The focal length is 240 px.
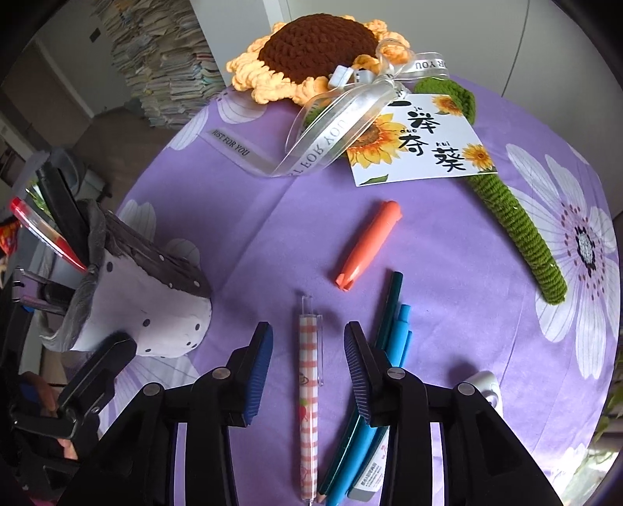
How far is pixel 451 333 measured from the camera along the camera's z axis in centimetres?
12.3

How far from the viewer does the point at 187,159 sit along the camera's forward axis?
204 millimetres

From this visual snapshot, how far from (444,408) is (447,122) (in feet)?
0.614

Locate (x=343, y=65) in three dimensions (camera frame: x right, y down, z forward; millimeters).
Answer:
(31, -186, 163)

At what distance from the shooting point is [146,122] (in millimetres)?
1214

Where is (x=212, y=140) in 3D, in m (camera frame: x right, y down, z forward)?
(-0.100, -0.129, 0.208)

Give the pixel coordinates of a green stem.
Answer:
[518, 230]

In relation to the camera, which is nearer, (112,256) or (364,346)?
(112,256)

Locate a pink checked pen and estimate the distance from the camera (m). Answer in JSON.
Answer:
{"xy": [309, 389], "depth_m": 0.118}

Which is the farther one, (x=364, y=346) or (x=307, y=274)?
(x=307, y=274)

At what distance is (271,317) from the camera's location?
0.464 ft

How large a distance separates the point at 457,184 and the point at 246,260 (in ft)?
0.555

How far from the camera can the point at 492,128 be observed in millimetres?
173

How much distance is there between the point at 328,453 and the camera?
11.0cm

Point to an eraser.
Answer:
[369,476]

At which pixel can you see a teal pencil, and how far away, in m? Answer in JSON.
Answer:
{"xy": [392, 308], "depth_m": 0.130}

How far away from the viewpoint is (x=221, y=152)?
7.79 inches

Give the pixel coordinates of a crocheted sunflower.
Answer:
[315,41]

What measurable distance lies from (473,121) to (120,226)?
0.953 feet

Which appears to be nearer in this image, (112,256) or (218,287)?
(112,256)

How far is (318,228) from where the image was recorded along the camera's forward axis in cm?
15.7

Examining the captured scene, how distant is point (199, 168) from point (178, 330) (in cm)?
15.3

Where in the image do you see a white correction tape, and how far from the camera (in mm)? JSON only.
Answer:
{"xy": [483, 385], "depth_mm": 95}
